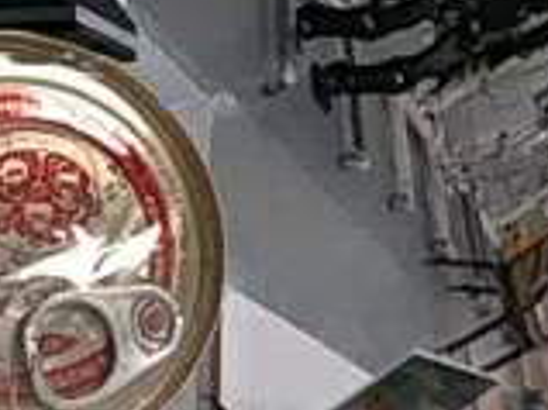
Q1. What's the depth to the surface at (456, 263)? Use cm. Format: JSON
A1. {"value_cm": 412}

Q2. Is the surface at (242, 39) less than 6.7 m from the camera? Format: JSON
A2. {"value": true}

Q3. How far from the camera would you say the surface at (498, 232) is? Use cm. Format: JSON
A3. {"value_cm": 519}

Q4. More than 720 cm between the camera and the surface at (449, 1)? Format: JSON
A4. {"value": false}

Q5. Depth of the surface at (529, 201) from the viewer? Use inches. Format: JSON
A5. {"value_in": 189}

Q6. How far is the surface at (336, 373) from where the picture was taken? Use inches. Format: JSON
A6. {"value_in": 44}

